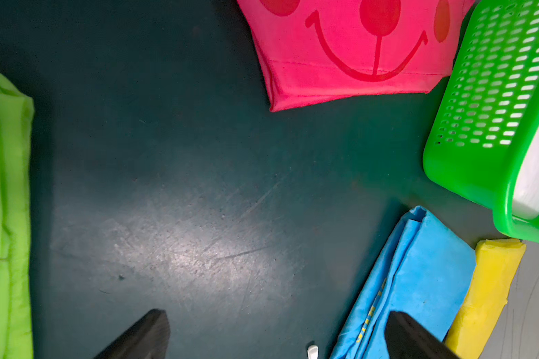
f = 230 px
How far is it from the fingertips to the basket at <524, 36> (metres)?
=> 0.299 m.
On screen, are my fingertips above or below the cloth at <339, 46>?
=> Below.
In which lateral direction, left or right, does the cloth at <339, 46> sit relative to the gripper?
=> Right.
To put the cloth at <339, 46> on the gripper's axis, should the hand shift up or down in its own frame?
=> Up.
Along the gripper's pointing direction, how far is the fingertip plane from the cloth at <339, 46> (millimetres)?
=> 137 mm.
